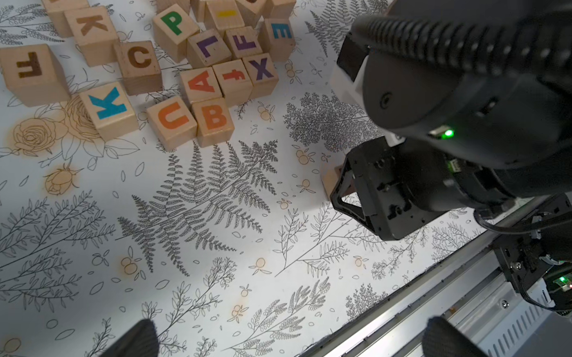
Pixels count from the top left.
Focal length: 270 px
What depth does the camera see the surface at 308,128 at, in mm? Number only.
311

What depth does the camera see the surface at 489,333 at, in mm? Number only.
336

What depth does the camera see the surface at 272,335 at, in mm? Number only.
250

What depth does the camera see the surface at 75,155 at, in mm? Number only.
225

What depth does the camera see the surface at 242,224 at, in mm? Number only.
261

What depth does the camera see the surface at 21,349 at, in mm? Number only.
190

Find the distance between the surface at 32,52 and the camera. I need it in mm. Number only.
203

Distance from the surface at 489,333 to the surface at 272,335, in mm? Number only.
275

